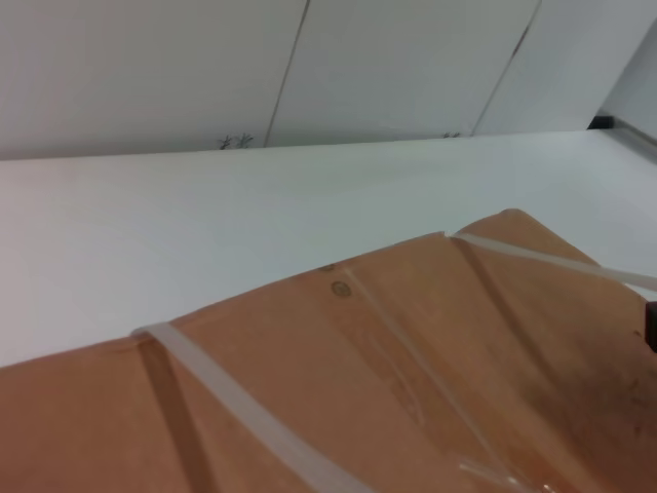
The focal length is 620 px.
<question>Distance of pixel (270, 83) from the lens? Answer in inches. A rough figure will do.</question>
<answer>29 inches.</answer>
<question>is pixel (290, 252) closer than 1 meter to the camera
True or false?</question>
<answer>True.</answer>
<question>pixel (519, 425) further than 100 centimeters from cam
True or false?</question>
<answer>False.</answer>
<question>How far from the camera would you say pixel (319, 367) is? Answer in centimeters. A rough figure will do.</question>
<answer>48 centimeters.</answer>
